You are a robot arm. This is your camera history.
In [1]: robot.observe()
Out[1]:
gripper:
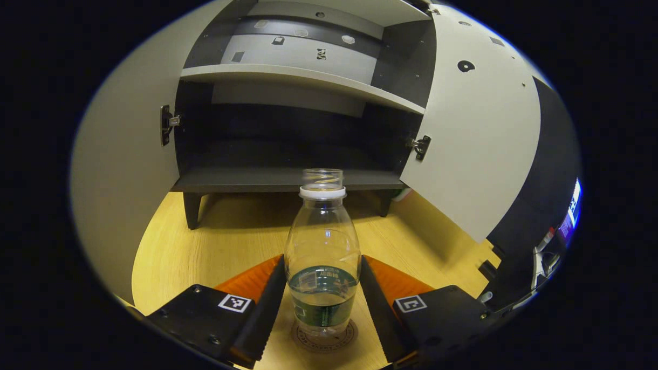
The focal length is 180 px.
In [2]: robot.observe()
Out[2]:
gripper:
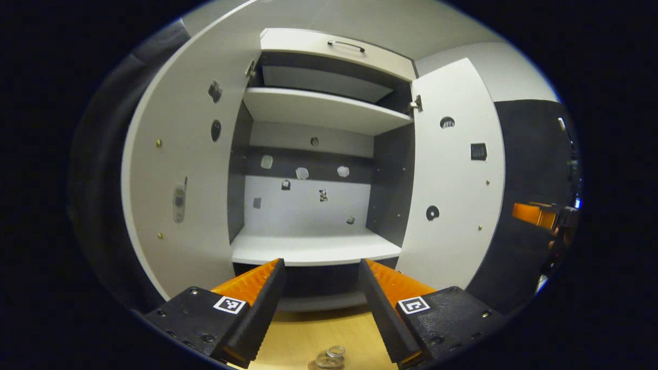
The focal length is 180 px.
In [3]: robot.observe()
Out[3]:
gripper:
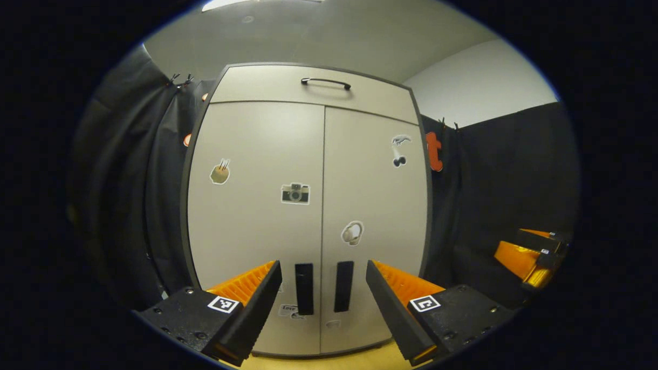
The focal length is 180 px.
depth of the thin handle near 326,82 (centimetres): 33.9
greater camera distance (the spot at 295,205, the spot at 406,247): spot at 406,247
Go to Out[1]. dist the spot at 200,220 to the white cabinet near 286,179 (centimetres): 21.7
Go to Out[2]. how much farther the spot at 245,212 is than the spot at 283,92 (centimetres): 22.2
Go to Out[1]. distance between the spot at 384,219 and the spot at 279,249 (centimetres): 25.5
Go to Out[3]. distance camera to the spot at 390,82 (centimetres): 39.6
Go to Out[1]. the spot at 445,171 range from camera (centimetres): 25.2
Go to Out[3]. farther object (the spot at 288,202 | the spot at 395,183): spot at 395,183
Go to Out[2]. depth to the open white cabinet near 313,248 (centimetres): 42.7
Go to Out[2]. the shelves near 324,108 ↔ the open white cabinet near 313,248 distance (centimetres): 43.3
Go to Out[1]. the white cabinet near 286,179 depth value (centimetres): 25.3
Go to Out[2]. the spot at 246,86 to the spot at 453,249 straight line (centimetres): 59.9
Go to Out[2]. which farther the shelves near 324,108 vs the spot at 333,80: spot at 333,80
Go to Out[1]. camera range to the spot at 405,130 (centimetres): 33.6
